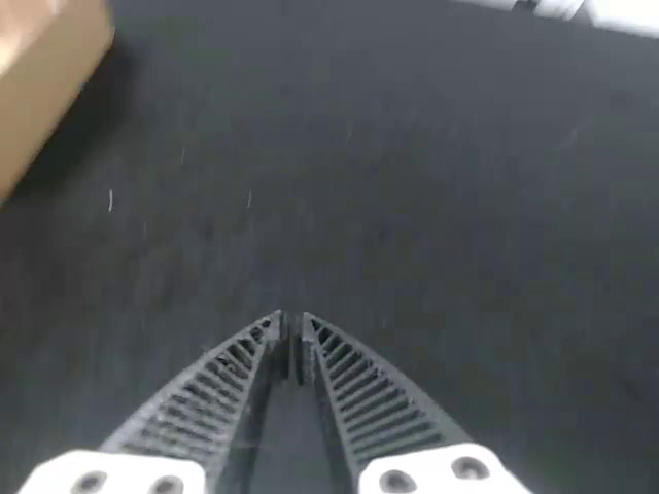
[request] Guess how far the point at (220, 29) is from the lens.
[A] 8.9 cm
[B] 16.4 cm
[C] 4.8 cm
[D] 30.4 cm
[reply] D
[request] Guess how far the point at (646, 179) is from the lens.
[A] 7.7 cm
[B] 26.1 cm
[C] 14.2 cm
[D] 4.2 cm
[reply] B
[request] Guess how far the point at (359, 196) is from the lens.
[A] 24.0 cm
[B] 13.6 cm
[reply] A
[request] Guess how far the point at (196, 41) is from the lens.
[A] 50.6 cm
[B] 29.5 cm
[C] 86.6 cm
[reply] B
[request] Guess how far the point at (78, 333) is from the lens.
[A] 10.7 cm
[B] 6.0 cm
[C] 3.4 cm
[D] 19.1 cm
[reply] D
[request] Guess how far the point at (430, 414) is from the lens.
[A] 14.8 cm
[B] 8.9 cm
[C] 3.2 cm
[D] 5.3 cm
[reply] B
